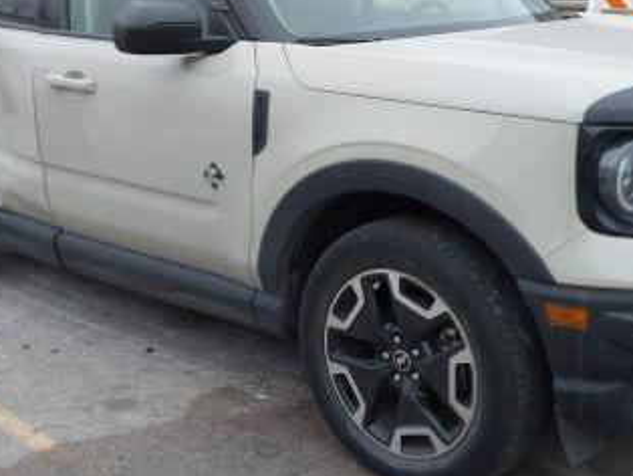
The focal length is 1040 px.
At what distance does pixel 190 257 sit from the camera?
386cm

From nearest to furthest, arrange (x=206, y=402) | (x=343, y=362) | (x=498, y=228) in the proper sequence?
(x=498, y=228), (x=343, y=362), (x=206, y=402)

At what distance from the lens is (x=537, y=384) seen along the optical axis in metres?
2.96

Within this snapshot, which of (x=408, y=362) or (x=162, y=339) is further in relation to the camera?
(x=162, y=339)

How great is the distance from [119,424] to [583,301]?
1.87 meters

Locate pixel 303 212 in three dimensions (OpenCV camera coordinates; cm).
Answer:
(-4, -8, 335)

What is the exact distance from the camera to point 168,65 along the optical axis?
3713 millimetres

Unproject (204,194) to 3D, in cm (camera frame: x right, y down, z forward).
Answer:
(-40, -15, 369)

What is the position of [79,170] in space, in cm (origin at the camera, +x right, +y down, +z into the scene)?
(-96, -27, 421)

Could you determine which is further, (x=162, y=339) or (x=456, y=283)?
(x=162, y=339)

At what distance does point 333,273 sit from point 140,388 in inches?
47.7

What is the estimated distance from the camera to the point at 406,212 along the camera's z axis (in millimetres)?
3259

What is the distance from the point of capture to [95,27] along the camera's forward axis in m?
4.14

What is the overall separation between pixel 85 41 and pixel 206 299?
117cm

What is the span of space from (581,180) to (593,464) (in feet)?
4.06

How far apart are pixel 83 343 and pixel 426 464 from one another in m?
1.96

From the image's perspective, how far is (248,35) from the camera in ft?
11.5

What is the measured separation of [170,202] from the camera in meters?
3.83

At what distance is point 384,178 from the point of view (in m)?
3.09

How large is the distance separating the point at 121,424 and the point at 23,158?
1371 millimetres

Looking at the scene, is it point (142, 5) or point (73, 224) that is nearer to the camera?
point (142, 5)

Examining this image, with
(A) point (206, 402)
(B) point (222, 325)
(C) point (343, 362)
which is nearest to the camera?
(C) point (343, 362)

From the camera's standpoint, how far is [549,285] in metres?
2.77
